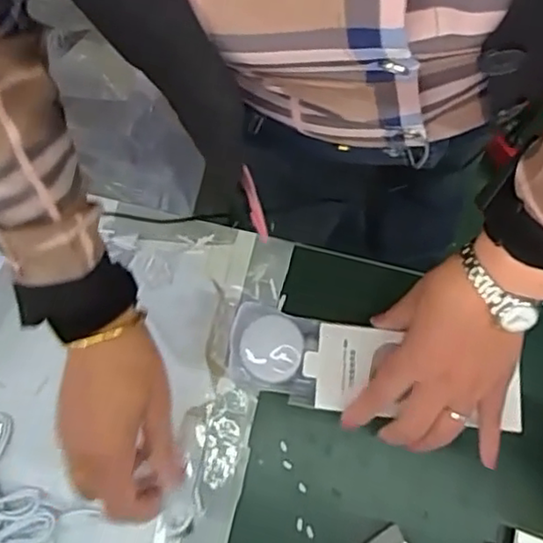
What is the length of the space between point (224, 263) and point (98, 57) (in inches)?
18.69

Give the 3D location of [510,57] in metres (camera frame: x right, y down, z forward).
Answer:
(0.082, -0.073, 0.203)

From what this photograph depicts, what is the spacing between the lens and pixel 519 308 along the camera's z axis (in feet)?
1.443

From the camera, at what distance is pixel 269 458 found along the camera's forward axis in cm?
60.1

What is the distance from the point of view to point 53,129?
0.408 metres

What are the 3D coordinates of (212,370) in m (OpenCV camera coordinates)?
(-0.054, 0.082, 0.617)

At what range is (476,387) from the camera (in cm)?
48.2

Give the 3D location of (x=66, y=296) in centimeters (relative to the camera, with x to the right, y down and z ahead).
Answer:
(-14.7, 1.3, 47.1)

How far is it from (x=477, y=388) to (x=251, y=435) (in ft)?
0.695

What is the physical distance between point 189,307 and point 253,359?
10.0 cm

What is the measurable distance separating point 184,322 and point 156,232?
92 millimetres

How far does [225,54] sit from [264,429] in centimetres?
44.0

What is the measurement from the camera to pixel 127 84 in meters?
0.994

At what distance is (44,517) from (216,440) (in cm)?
15.0

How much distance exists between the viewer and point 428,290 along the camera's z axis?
0.474 metres

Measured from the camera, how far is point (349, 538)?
58.9 centimetres

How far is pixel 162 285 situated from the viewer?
63.3cm

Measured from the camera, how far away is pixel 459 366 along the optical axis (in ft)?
1.545
